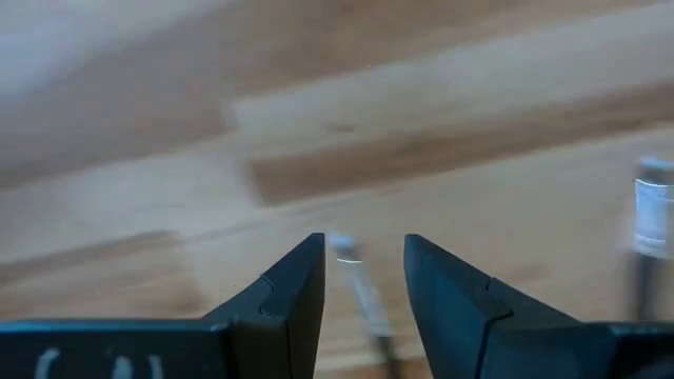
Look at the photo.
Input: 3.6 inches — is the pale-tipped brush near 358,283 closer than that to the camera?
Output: No.
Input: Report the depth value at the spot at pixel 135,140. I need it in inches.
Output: ~5.3 inches.
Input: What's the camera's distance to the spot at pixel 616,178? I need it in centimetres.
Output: ~13.4 centimetres.
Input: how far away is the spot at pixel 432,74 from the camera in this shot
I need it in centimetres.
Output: ~12.3 centimetres.
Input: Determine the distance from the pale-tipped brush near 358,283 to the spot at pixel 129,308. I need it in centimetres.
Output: ~11.4 centimetres.
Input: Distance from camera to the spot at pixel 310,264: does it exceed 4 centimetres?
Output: Yes.
